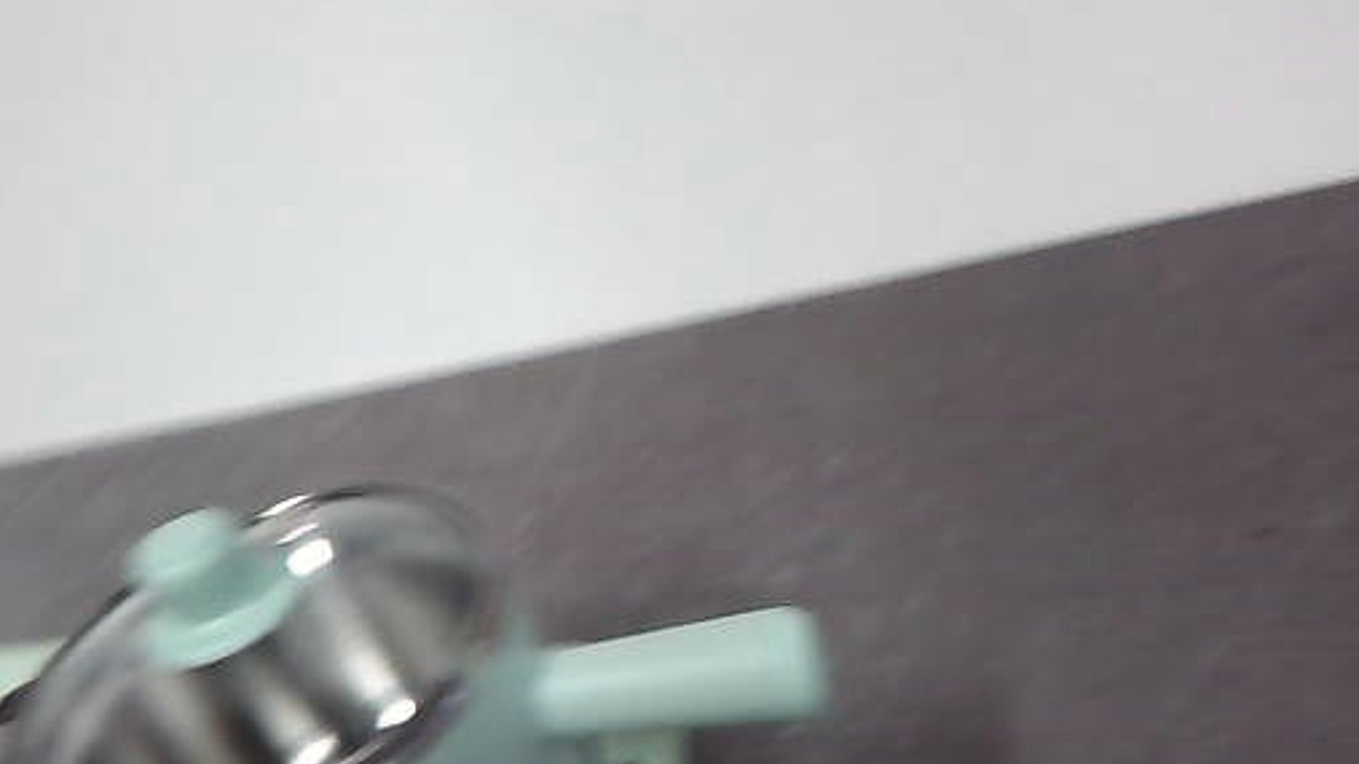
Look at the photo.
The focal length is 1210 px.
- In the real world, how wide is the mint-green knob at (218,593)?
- Probably around 38 millimeters.
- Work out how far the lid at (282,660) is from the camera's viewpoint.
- Roughly 339 millimeters from the viewpoint.
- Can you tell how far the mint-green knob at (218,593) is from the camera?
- Depth: 339 millimeters.
